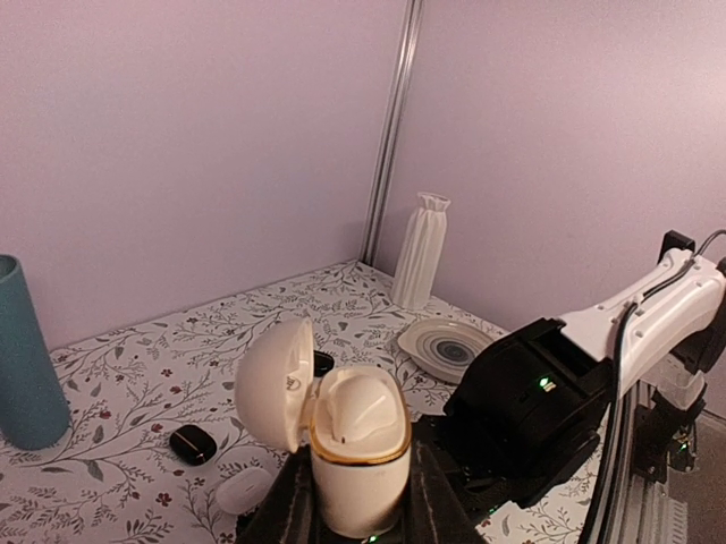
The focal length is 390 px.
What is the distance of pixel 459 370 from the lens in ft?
2.04

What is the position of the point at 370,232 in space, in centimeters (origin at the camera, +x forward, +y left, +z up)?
(102.2, -2.9, 8.9)

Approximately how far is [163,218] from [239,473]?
40.2 cm

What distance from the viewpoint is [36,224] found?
39.6 cm

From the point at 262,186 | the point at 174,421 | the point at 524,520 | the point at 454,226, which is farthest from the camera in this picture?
the point at 454,226

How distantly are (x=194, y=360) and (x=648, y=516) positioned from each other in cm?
69.4

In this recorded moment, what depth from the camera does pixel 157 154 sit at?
512 millimetres

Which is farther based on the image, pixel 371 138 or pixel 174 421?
pixel 371 138

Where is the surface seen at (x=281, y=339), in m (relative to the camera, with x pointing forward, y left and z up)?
(0.085, 0.017, -0.016)

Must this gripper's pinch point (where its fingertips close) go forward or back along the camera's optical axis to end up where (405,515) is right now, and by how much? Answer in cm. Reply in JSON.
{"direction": "back", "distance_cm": 1.9}

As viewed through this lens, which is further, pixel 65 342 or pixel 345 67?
pixel 345 67

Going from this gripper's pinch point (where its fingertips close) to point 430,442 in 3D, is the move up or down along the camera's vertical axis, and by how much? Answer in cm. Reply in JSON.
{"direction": "down", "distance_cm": 3.7}

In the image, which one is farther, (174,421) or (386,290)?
(386,290)

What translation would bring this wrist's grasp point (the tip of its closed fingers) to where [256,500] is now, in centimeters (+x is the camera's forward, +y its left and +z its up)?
(24.4, 10.5, -18.7)

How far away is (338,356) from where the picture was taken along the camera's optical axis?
2.030 ft

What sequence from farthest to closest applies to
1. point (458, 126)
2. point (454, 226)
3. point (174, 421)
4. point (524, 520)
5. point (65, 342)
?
1. point (454, 226)
2. point (458, 126)
3. point (65, 342)
4. point (174, 421)
5. point (524, 520)

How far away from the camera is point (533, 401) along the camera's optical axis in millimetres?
175

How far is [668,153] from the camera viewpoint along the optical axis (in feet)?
1.80

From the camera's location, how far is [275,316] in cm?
69.1

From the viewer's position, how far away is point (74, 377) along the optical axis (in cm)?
42.7

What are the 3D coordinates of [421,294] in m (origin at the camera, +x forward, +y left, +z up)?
(0.804, -0.130, -0.058)

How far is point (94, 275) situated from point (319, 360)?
37.1cm

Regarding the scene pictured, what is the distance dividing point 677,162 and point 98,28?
3.176 feet

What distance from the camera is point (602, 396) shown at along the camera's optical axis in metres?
0.17

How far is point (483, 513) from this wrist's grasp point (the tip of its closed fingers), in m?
0.15

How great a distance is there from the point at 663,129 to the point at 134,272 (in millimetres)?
974

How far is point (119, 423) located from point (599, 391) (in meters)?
0.49
